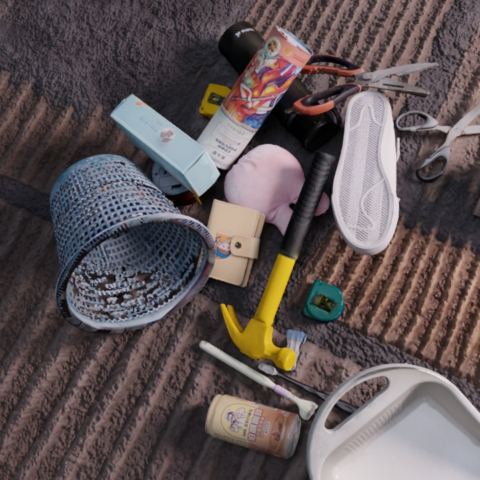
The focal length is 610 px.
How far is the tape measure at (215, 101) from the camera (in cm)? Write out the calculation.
Edges: (225, 85), (203, 117)
Actual size across the line of sight ~ 6.3 cm
Size in pixels = sqrt((225 - 203)**2 + (117 - 85)**2) = 39 px
Depth = focal length * actual size / size in pixels = 610 * 6.3 / 39 = 98.5 cm
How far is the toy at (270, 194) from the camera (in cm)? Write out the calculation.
Edges: (261, 144), (320, 215)
Actual size across the line of sight ~ 13.7 cm
Size in pixels = sqrt((320 - 261)**2 + (215 - 144)**2) = 92 px
Depth = focal length * actual size / size in pixels = 610 * 13.7 / 92 = 90.8 cm
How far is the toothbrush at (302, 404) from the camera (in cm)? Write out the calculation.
Edges: (199, 346), (314, 413)
Actual size across the line of sight ~ 18.5 cm
Size in pixels = sqrt((314 - 199)**2 + (413 - 346)**2) = 133 px
Depth = focal length * actual size / size in pixels = 610 * 18.5 / 133 = 84.8 cm
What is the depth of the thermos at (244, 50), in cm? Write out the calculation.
Edges: (223, 32), (329, 140)
Actual size across the line of sight ~ 24.1 cm
Size in pixels = sqrt((329 - 223)**2 + (140 - 32)**2) = 151 px
Depth = focal length * actual size / size in pixels = 610 * 24.1 / 151 = 97.4 cm
